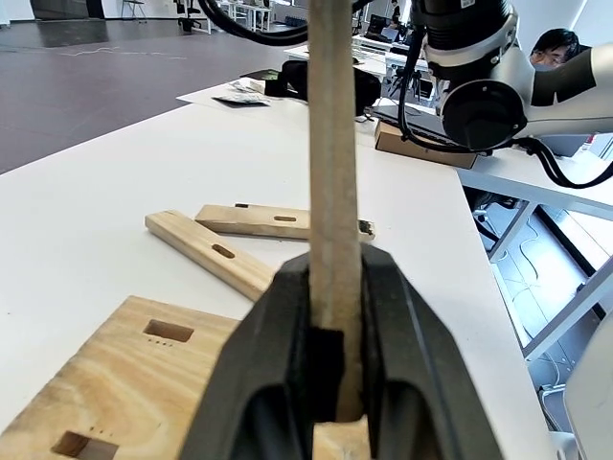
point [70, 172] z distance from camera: 16.1 inches
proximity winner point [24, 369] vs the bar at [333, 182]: the bar at [333, 182]
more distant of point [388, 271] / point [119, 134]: point [119, 134]
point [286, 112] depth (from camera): 32.1 inches
